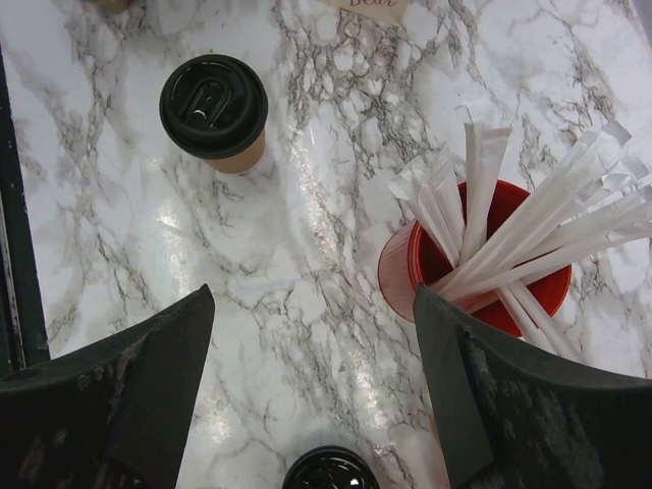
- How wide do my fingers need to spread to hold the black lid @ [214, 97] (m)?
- That'd be about 0.084m.
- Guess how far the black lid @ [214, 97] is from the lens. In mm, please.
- About 320mm from the camera.
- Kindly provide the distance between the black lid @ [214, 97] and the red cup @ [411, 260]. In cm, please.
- It's about 20.2cm.
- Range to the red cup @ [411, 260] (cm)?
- 27.1cm from the camera.
